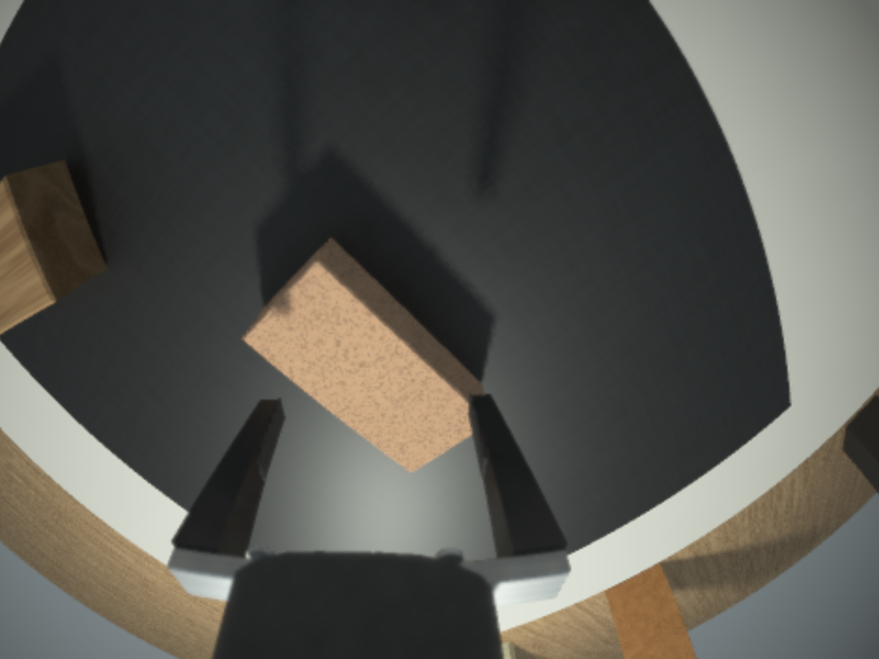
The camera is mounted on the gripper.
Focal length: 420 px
> Should the end effector go left or right so it's aligned with the block at (21,249)?
left
> Should the end effector go left or right so it's aligned with the spot at pixel (655,86)?
right
> Should the end effector go left or right so it's aligned with the spot at pixel (241,51)?
left
> Should the end effector go left or right so it's aligned with the spot at pixel (738,167)?
right
> To line the tool tip up with the block at (21,249), do you move up or down in the image?
up
> In the wrist camera image, what side-to-side and up-down translation aligns the tool tip with the box at (366,359)? Answer in m. Use signs: + is left and down.
(+0.003, -0.006)
